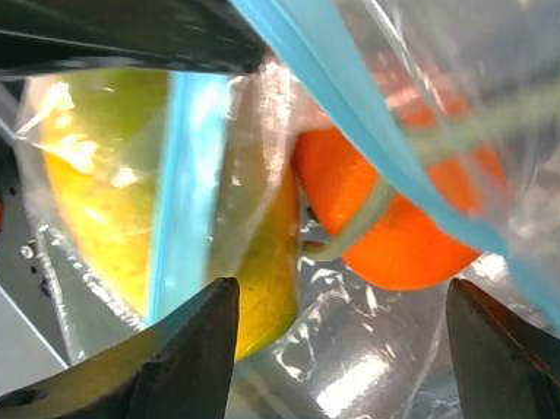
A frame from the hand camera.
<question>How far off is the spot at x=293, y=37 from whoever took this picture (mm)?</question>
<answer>90mm.</answer>
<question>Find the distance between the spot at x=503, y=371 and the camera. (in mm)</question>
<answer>92mm.</answer>
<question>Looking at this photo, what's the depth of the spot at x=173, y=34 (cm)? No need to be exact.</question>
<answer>10cm.</answer>
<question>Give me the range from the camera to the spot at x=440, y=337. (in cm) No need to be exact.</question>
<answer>27cm.</answer>
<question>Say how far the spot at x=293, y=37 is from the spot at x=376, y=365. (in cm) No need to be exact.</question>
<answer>23cm.</answer>
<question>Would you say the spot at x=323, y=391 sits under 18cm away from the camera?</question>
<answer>No.</answer>
